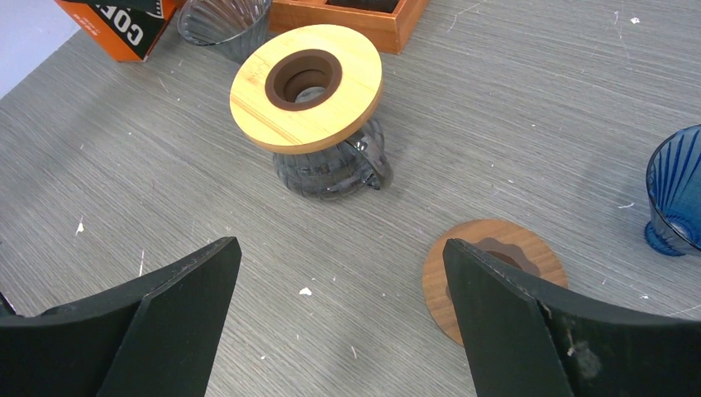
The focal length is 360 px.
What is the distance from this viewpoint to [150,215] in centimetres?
38.3

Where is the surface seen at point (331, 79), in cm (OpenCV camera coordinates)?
(-1.1, -9.3, 27.1)

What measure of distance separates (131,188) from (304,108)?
0.267 m

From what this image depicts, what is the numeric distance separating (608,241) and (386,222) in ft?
0.577

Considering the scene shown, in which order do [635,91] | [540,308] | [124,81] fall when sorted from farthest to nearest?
[124,81] > [635,91] > [540,308]

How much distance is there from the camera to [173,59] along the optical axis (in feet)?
1.610

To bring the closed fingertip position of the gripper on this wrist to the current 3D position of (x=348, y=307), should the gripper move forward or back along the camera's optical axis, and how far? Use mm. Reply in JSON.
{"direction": "forward", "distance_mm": 149}

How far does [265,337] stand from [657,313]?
0.295m

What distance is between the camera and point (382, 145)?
0.339m

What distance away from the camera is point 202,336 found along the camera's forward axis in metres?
0.113

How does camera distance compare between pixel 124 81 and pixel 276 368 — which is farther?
pixel 124 81

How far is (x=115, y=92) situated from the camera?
48.7cm

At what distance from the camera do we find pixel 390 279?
0.300 m

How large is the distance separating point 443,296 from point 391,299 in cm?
4.9

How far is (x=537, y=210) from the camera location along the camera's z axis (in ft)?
0.981

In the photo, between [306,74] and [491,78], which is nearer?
[306,74]

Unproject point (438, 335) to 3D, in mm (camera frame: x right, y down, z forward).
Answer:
(71, 102, 275)

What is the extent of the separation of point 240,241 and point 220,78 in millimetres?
230

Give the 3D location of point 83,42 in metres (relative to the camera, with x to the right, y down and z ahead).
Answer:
(-0.412, -0.252, 0.556)

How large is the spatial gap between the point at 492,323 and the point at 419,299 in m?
0.191

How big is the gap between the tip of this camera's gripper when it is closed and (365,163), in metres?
0.159

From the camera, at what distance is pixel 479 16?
0.405 m

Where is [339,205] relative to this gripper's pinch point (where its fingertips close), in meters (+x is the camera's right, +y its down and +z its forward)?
(-0.003, -0.016, 0.191)

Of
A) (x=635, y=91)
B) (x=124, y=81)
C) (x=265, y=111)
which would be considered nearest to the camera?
(x=265, y=111)

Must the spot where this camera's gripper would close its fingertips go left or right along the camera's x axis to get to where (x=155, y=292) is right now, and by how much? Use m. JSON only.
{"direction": "left", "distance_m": 0.044}

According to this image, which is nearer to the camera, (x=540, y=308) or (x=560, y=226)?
(x=540, y=308)

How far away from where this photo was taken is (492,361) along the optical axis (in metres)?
0.102
